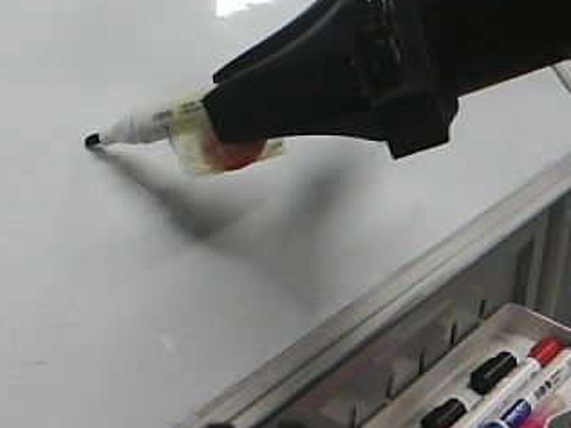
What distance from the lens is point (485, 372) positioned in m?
0.631

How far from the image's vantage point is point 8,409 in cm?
31.2

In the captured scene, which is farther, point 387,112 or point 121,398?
point 121,398

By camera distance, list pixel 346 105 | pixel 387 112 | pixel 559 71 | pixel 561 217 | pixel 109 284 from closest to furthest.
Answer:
pixel 387 112, pixel 346 105, pixel 109 284, pixel 559 71, pixel 561 217

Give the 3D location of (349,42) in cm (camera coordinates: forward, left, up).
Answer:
(32.0, -2.3, 6.1)

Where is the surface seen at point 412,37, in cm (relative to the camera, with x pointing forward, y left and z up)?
(29.1, -4.1, 5.7)

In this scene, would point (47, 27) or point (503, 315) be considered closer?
point (47, 27)

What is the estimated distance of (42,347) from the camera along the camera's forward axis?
32.8 cm

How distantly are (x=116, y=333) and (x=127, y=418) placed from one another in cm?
3.4

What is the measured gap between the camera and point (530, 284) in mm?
691

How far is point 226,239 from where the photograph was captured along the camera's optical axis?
39.6 centimetres

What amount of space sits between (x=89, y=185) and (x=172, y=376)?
8.7cm

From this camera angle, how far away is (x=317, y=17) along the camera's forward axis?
0.345m

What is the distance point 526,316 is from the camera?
2.224 ft

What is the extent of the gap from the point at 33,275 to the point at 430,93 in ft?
0.547

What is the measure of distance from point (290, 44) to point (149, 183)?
0.092 m

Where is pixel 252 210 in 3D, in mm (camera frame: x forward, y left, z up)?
(411, 16, 2)

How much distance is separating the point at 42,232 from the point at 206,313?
0.076m

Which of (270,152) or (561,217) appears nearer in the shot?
(270,152)

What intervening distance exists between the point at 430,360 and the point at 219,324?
28.7cm

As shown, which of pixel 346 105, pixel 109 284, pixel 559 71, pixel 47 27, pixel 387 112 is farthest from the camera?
pixel 559 71

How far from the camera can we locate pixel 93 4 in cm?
40.9

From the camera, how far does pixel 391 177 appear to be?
473 mm
